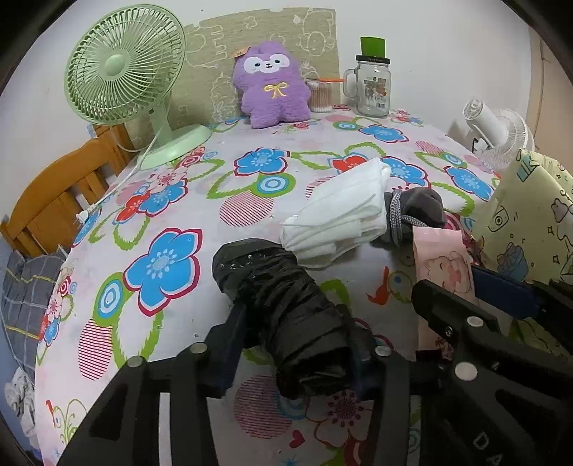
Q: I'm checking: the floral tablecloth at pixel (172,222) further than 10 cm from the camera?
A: yes
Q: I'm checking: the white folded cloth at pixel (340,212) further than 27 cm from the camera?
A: no
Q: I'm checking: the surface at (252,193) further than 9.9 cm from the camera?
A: yes
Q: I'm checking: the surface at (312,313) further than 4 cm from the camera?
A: yes
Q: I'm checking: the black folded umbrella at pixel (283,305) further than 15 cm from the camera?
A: no
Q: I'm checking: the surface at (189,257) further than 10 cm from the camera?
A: yes
